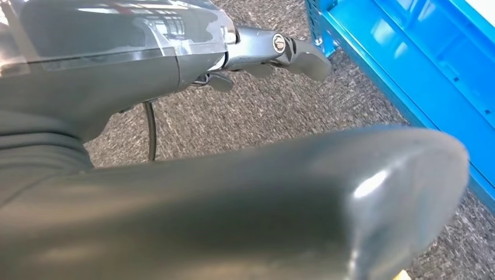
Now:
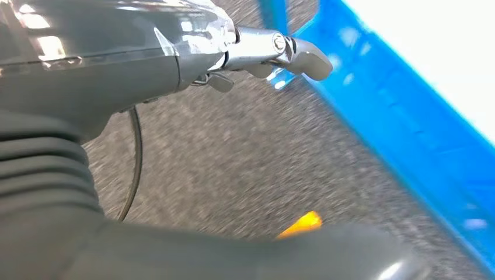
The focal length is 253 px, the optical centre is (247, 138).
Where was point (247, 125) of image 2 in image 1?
[283, 101]
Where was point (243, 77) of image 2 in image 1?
hidden
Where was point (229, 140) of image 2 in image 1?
[263, 117]
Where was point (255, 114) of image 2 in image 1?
[292, 90]
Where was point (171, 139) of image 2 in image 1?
[206, 115]
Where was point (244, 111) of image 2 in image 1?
[280, 86]
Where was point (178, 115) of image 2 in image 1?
[212, 91]
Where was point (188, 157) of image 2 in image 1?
[221, 133]
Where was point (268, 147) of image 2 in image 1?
[304, 125]
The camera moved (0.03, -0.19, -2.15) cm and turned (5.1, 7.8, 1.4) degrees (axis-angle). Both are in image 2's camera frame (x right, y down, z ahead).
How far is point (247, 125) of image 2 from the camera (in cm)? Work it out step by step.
In image 1: (283, 101)
Lens distortion: small
With the camera's turn undone = (283, 101) rotated by (-5.1, -7.8, -1.4) degrees = (248, 124)
Disparity in x = 248 - 247 = 1 px, too small to triangulate
Depth by eye ≈ 73.8 cm
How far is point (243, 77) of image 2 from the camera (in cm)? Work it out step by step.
In image 1: hidden, so can't triangulate
Depth by eye ≈ 76.4 cm
